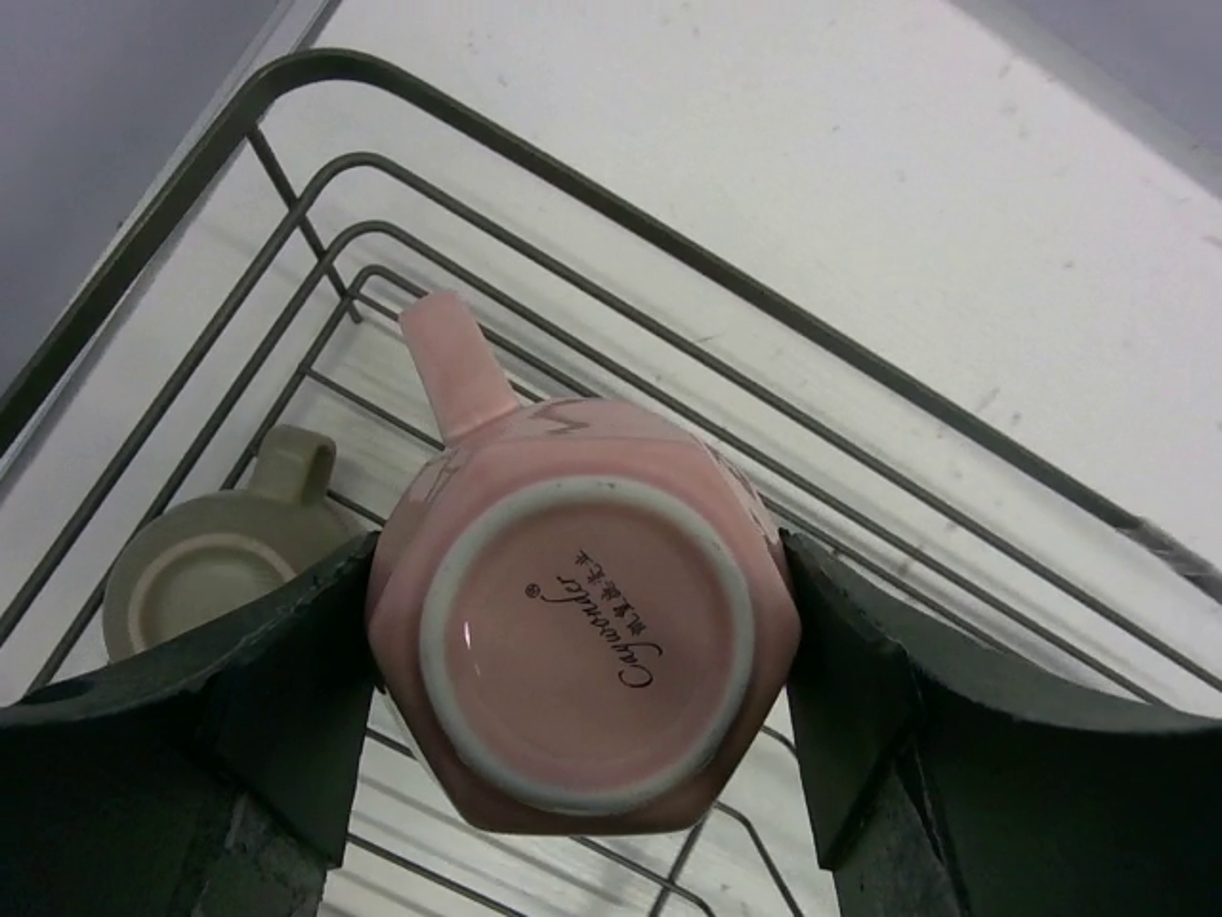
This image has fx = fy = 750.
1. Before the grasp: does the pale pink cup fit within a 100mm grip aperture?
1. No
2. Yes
2
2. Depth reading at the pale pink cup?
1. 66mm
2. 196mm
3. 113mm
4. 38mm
3
